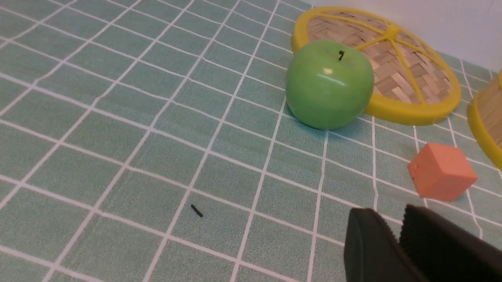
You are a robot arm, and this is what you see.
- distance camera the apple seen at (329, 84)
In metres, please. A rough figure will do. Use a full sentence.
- The range from the camera to the apple seen at (329, 84) is 0.29 m.
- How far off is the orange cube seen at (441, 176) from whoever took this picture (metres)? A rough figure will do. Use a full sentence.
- The depth of the orange cube seen at (441, 176) is 0.29 m.
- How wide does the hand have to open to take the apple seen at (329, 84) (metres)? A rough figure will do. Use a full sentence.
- The apple seen at (329, 84) is approximately 0.08 m in width.
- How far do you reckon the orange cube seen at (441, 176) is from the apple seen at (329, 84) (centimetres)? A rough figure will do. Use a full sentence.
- Going straight from the orange cube seen at (441, 176) to the apple seen at (329, 84) covers 12 cm.
